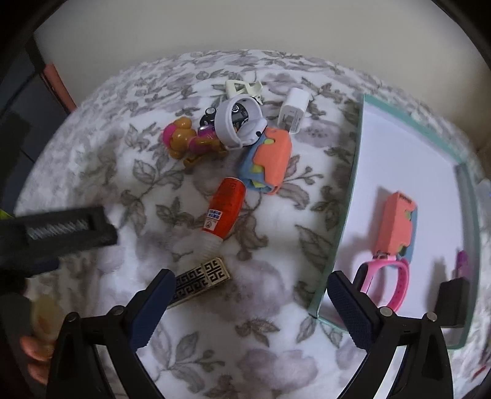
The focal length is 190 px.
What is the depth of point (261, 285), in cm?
14.5
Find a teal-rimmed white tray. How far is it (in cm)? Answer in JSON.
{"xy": [399, 147], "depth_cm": 18.6}
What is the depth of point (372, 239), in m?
0.148
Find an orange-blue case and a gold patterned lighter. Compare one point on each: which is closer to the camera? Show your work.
Orange-blue case: pixel (270, 160), depth ≈ 16.7 cm
Gold patterned lighter: pixel (201, 281), depth ≈ 13.5 cm
Depths: 13.5 < 16.7
Answer: gold patterned lighter
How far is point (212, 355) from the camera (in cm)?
12.4
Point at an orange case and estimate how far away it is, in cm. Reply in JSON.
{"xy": [397, 224], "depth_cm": 13.0}
